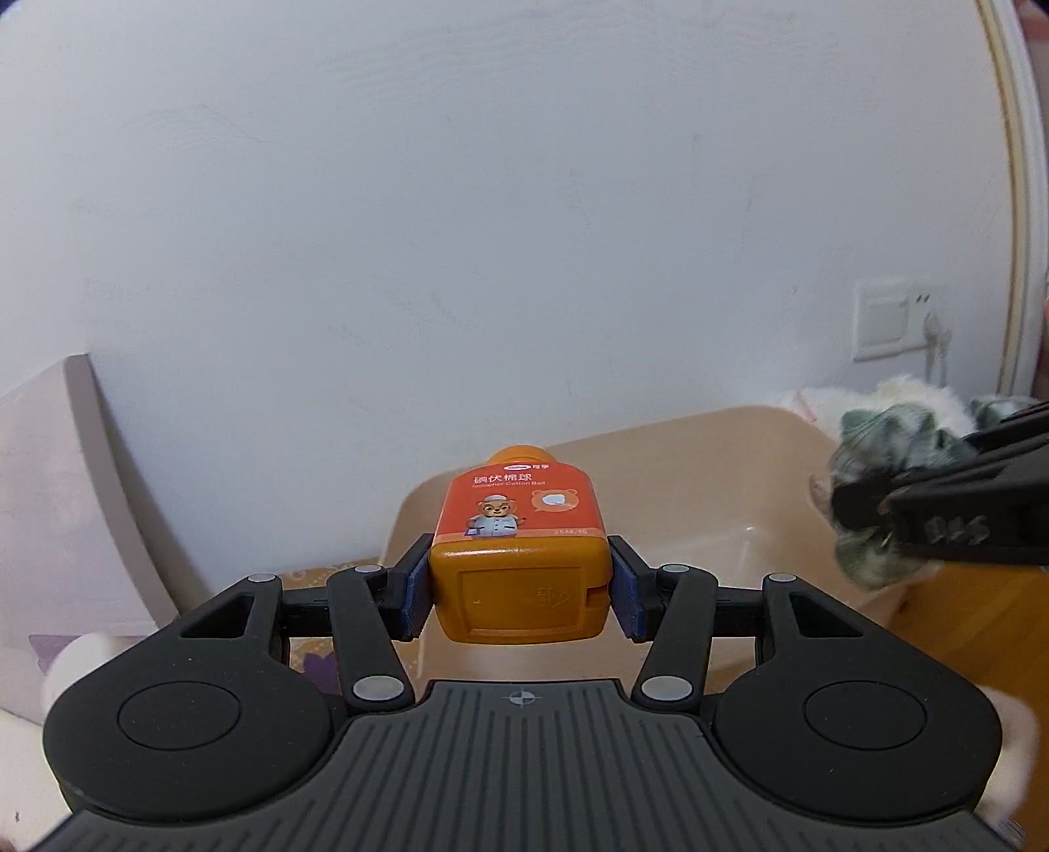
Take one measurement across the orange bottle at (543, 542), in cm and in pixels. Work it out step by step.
Actual size: about 4.5 cm
Edges: (430, 550), (606, 539)
Size in pixels = sqrt((606 - 430)^2 + (550 - 539)^2) = 176 px
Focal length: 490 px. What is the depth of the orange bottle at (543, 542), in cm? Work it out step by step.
Depth = focal length * actual size / size in pixels = 490 * 4.5 / 176 = 12.5 cm
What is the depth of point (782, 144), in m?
0.339
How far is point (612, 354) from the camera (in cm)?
41.3
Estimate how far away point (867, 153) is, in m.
0.343
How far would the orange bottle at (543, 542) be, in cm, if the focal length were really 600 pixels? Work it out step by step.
Depth = focal length * actual size / size in pixels = 600 * 4.5 / 176 = 15.3 cm
